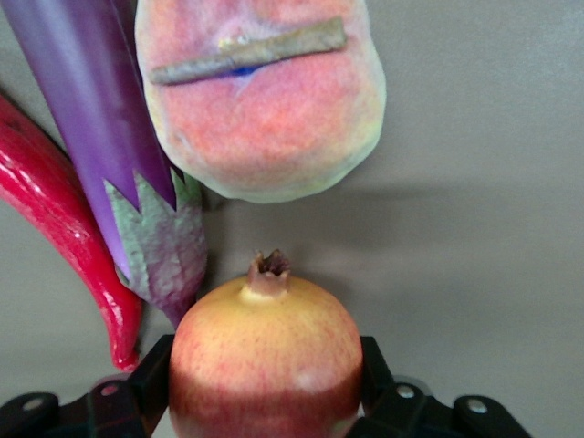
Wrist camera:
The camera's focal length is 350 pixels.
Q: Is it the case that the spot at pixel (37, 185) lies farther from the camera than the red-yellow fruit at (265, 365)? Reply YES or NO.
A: YES.
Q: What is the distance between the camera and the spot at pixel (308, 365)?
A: 106 millimeters.
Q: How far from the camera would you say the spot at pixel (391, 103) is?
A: 154 millimeters.
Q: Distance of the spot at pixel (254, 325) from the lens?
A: 111 millimeters.
